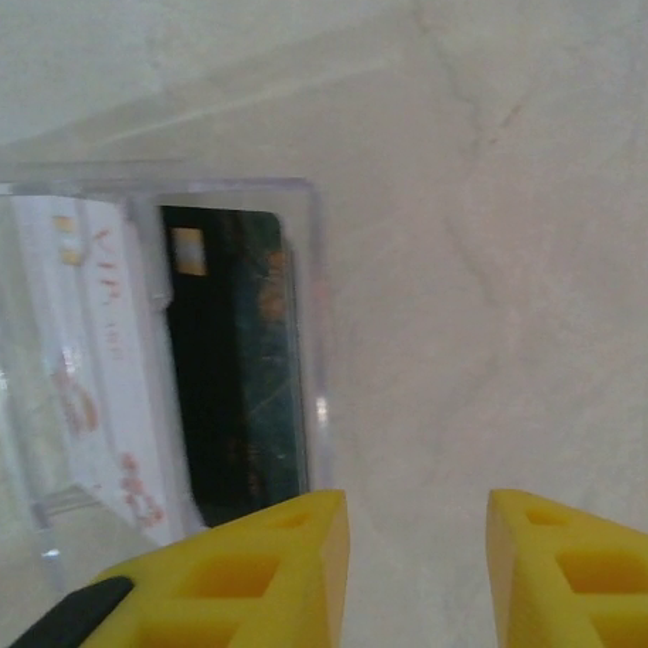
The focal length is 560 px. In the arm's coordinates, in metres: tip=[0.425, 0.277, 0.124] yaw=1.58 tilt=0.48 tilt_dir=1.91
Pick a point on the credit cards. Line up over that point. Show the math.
Credit cards: at (224, 365)
Going straight down, the gripper lands at: (274, 329)
Offset right in the image ≈ -0.022 m
Offset up in the image ≈ 0.010 m, ignoring height (the point only appears below the landing spot because of the viewpoint)
Image right, in the arm's axes = (cos(yaw), sin(yaw)) = (cos(1.58), sin(1.58)) = (-0.009, 1.000)
Image up, in the arm's axes = (-sin(yaw), cos(yaw)) = (-1.000, -0.009)
Move = offset right × image right + offset up × image up = -0.022 × (-0.009, 1.000) + 0.010 × (-1.000, -0.009) = (-0.010, -0.022) m
Goal = tip + move = (0.425, 0.277) + (-0.010, -0.022) = (0.415, 0.255) m
Distance to move = √((-0.010)² + (-0.022)²) = 0.024 m
Lined up before the move (within 0.02 m)? 0.024 ≥ 0.02, so no
